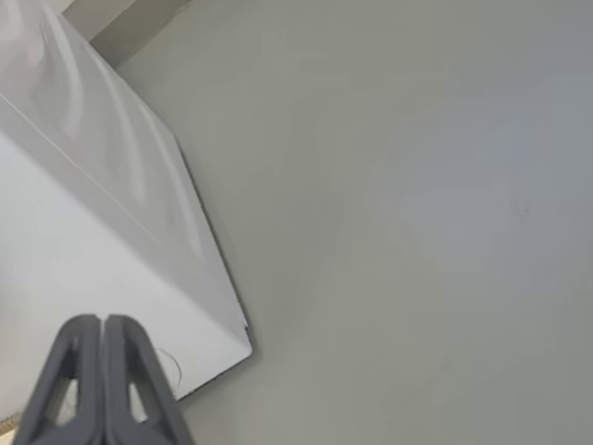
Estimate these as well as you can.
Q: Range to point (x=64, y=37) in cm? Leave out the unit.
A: 69.1
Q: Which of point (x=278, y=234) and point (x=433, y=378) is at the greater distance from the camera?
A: point (x=278, y=234)
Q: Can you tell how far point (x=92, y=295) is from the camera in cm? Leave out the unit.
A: 52.4
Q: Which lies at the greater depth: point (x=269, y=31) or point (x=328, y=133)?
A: point (x=269, y=31)
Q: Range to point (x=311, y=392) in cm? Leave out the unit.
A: 59.7
